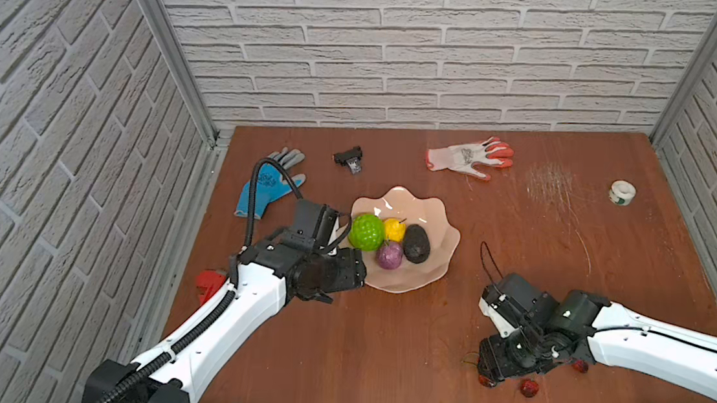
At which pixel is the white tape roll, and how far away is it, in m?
(622, 193), 1.102 m
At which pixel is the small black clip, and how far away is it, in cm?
(352, 159), 116.5 cm
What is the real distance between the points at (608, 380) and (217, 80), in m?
1.08
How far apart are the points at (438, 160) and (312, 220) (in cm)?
57.6
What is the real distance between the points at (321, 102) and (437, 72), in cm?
31.1
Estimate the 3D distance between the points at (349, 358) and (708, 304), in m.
0.73
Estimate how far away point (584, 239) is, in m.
1.05
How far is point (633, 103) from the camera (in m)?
1.22
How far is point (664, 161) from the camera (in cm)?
127.5
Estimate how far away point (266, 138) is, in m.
1.24
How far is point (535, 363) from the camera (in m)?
0.70
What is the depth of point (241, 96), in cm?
118.9
